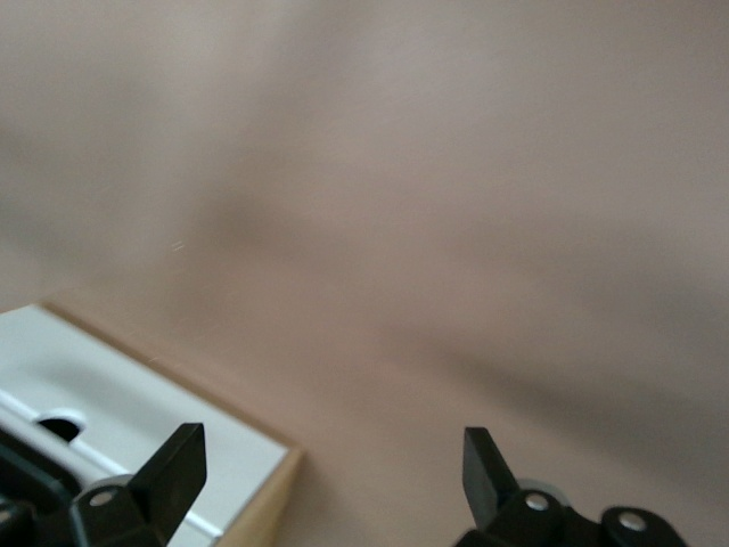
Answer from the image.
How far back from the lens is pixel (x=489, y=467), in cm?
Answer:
12.0
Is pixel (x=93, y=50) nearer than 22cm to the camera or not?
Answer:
no
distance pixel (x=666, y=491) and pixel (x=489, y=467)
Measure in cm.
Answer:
28.1
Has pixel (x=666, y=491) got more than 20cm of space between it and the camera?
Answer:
yes
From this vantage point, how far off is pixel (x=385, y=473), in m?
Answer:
0.385
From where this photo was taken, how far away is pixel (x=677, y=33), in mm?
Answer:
243
